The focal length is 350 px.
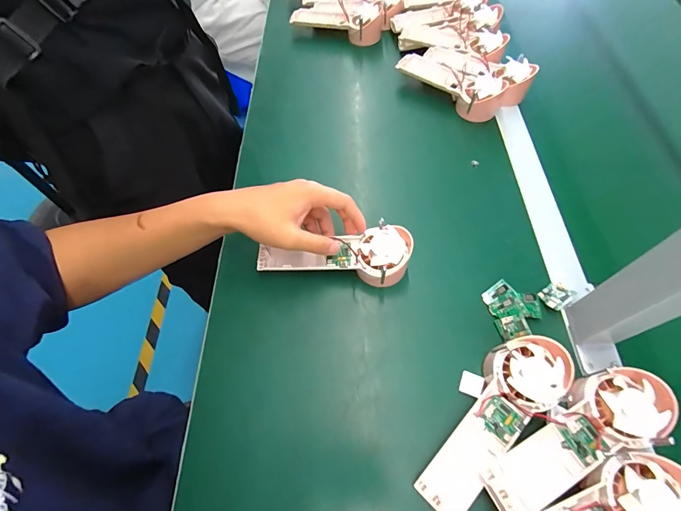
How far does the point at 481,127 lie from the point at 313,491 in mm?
571

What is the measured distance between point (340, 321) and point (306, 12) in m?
0.620

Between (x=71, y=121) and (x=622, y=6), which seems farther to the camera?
(x=622, y=6)

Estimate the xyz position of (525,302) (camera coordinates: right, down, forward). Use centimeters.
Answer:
(20.4, 5.1, 38.3)

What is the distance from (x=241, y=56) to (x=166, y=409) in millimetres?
1071

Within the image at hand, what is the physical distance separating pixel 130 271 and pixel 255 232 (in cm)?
13.9

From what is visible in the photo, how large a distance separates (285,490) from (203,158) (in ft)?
1.501

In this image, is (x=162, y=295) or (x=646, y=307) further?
(x=162, y=295)

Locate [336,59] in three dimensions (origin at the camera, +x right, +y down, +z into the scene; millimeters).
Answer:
(-8, -371, 658)

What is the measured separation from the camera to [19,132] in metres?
0.365

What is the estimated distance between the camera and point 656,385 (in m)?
0.306

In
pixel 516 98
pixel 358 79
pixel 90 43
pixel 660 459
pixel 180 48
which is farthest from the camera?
pixel 358 79

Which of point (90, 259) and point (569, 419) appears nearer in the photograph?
point (569, 419)

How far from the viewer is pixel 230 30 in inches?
40.85

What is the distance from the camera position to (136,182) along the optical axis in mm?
415

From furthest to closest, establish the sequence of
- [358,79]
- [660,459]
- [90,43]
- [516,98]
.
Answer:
1. [358,79]
2. [516,98]
3. [90,43]
4. [660,459]

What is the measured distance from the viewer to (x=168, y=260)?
0.377m

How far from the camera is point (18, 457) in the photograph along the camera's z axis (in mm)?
239

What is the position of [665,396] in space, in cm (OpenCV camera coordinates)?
(27.9, 12.1, 29.9)

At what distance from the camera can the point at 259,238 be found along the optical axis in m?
0.356

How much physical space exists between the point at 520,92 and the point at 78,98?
1.889 feet

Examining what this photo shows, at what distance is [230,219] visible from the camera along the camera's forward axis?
34.6 cm

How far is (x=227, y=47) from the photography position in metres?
1.078
